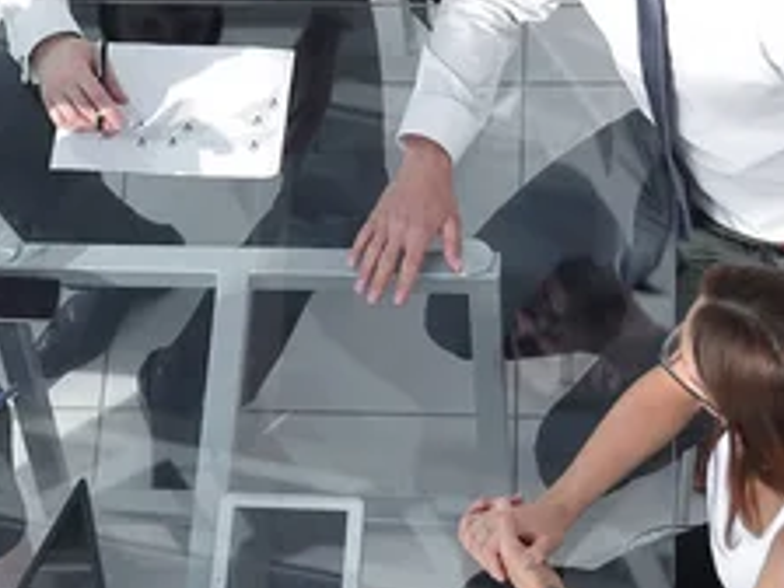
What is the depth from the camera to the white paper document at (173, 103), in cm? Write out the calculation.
Edge pixels: (56, 132), (285, 140)
Real span across the view ≈ 30.0 cm
Apparent span = √((285 − 56)² + (140 − 132)²) = 229 px
Focal length ≈ 2340 px
Depth = focal length × real span ÷ apparent span = 2340 × 30.0 ÷ 229 = 306.6 cm
